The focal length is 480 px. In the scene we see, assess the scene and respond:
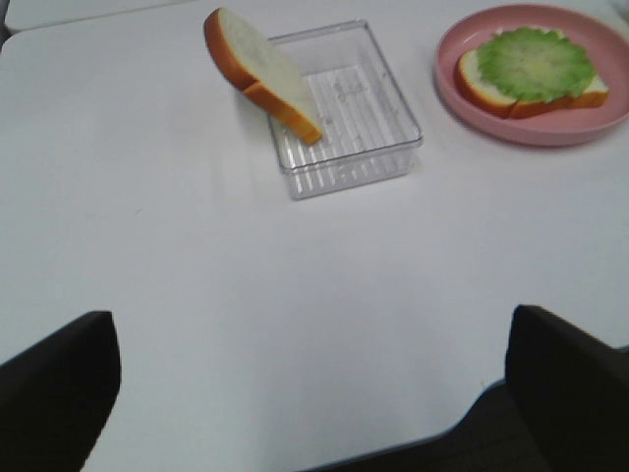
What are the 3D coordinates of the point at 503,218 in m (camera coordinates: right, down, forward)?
(0.171, 0.004, 0.437)

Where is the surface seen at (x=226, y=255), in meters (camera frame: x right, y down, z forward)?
(-0.077, 0.036, 0.430)

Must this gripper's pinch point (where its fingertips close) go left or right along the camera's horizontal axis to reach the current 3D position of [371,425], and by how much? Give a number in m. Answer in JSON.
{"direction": "right", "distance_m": 0.041}

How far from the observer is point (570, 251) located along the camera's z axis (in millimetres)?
413

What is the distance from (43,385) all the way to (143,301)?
1.094 ft

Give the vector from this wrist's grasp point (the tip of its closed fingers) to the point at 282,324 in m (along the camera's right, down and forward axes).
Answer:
(-0.024, 0.056, 0.266)

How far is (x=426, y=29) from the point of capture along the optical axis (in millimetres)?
606

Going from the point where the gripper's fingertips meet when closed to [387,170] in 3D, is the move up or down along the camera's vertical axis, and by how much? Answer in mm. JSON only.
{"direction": "up", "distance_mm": 74}

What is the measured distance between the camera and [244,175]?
485 millimetres

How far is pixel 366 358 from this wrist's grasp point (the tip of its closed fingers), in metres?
0.261

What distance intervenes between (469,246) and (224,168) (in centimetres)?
24.7

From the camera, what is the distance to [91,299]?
1.349 ft

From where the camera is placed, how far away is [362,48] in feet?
1.797

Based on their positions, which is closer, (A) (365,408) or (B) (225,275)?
(A) (365,408)

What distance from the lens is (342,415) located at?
343 millimetres

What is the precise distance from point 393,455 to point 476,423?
62 millimetres

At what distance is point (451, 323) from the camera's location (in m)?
0.381

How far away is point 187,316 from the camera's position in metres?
0.397

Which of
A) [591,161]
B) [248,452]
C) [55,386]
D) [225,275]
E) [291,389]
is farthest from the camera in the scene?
[591,161]

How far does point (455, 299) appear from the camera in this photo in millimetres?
393

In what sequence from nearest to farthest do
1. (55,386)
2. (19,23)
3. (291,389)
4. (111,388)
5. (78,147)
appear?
(55,386)
(111,388)
(291,389)
(78,147)
(19,23)

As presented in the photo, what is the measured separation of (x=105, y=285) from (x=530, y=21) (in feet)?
1.768

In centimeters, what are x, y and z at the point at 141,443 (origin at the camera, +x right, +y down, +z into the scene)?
(-11.9, 15.9, 34.0)

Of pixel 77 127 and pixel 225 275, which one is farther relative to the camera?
pixel 77 127

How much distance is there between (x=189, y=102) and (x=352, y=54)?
0.196 meters

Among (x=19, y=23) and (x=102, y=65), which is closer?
(x=102, y=65)
